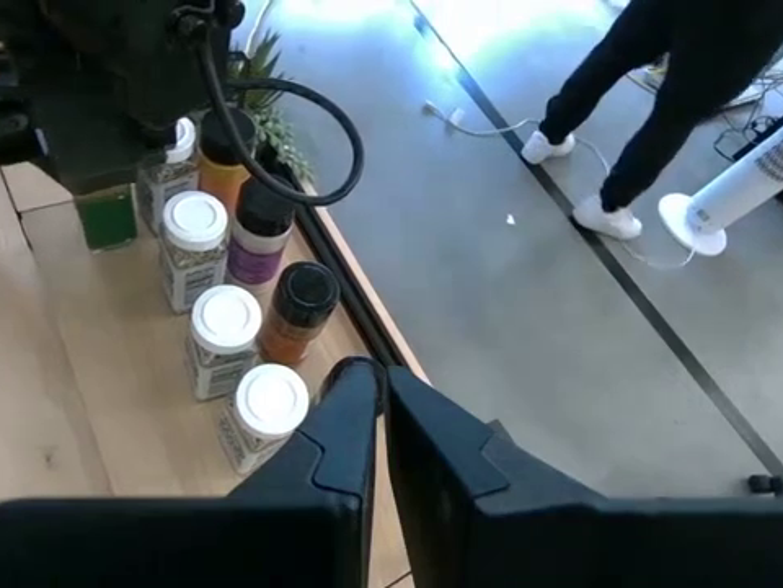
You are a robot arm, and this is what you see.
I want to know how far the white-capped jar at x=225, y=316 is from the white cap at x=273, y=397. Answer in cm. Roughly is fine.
6 cm
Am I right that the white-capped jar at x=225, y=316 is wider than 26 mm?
Yes
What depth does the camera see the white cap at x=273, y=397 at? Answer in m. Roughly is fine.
0.32 m
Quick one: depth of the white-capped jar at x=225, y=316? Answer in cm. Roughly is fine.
34 cm
